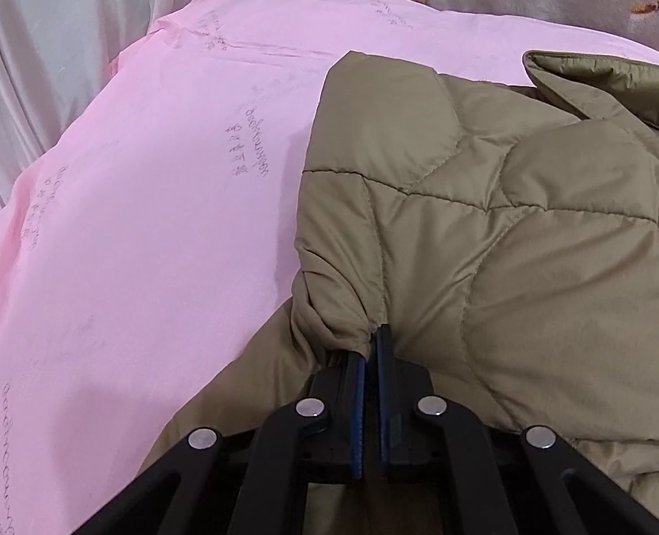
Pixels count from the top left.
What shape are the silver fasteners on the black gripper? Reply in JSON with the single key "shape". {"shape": "round"}
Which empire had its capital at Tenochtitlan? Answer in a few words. The Aztec Empire
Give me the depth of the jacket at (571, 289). It's 3.9 inches away.
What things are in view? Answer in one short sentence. A quilted olive-brown garment, a pink cloth with faint writing, some pale grey fabric and a black gripper are in view.
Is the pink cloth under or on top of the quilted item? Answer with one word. under
